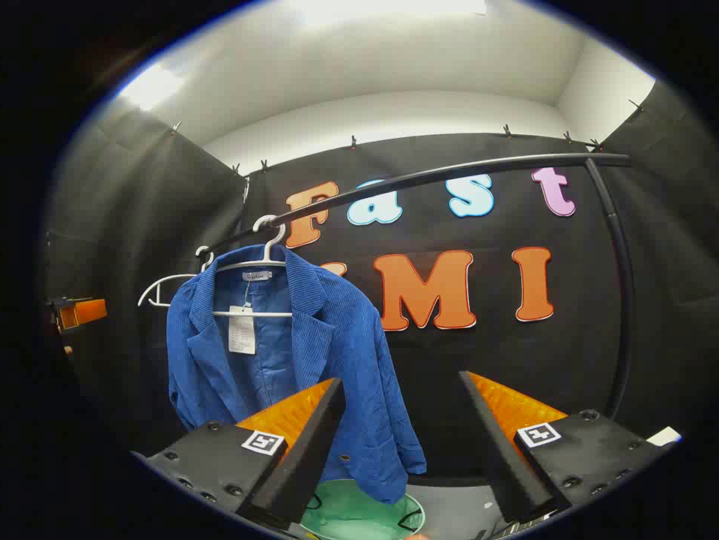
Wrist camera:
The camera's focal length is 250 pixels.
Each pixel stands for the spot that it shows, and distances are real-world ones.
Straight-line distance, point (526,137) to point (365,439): 1649 mm.
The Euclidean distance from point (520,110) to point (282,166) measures 1811 mm.
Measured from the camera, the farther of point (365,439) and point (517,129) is point (517,129).
